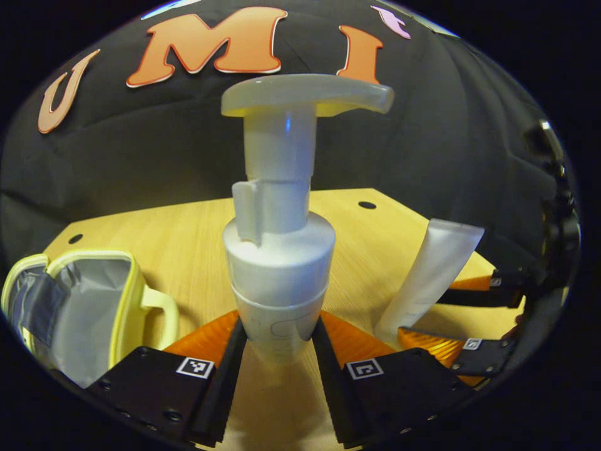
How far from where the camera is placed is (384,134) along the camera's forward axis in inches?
23.52

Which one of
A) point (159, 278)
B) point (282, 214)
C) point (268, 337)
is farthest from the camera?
point (159, 278)

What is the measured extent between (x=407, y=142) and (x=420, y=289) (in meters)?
0.74

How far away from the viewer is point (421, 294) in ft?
0.49

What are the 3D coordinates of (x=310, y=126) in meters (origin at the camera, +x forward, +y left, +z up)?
(0.063, -0.004, 0.040)

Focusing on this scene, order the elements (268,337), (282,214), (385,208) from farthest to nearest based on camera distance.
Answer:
1. (385,208)
2. (268,337)
3. (282,214)

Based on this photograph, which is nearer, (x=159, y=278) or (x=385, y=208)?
(x=159, y=278)

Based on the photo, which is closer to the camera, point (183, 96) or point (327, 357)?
point (327, 357)

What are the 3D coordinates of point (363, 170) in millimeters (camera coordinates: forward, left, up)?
(667, -227, 220)

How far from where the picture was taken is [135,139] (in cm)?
34.2

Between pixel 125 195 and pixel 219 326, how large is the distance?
579mm

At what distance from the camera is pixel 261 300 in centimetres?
8.2

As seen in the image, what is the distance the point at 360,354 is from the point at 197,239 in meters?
0.39

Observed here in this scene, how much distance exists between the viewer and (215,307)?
241 mm

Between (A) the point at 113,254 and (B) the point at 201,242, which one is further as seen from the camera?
(B) the point at 201,242

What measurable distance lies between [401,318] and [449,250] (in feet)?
0.32

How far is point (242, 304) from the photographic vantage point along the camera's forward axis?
9.1cm

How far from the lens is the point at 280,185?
69 mm

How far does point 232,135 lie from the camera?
44.6 cm

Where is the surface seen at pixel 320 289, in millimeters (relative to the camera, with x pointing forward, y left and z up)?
(88, -10, -33)

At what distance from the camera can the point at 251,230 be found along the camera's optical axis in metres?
0.07

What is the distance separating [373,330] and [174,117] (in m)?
0.64
